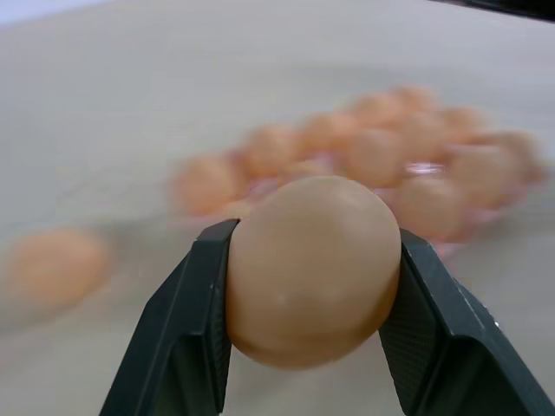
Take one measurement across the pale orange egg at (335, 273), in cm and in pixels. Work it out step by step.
True span ≈ 3.6 cm
Edge pixels: (228, 267), (398, 278)
Span in the image = sqrt((398 - 228)^2 + (278 - 267)^2) = 170 px
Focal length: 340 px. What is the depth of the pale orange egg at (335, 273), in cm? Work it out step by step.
Distance from the camera = focal length * true span / span in the image = 340 * 3.6 / 170 = 7.2 cm
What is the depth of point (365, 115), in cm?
24.1
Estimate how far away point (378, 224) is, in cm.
7.4
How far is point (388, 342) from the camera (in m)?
0.079
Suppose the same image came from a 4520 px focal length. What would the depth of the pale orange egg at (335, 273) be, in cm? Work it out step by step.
Distance from the camera = focal length * true span / span in the image = 4520 * 3.6 / 170 = 95.7 cm
